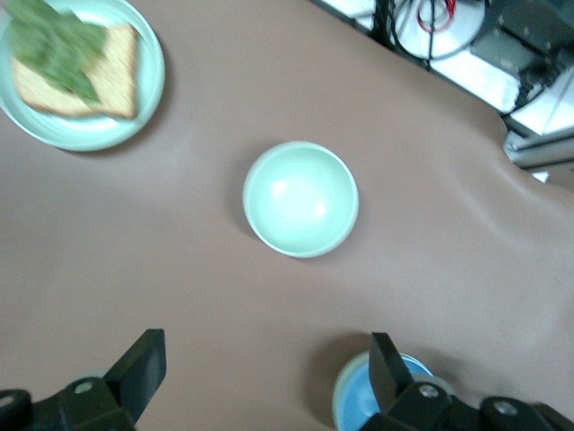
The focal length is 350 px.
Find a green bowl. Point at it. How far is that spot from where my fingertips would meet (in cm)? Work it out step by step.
Where the fingertips would meet: at (268, 351), depth ≈ 16.4 cm
Green bowl: at (300, 189), depth ≈ 46.2 cm
Forward = object depth − fingertip depth = 46.2 − 16.4 = 29.8 cm
Right of the fingertips ≈ 2.4 cm
Down from the fingertips ≈ -10.2 cm
Total distance = √(forward² + right² + down²) = √(29.8² + 2.4² + (-10.2)²) = 31.6 cm
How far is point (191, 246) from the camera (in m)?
0.45
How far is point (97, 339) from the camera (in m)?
0.44
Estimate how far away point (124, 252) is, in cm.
44.6
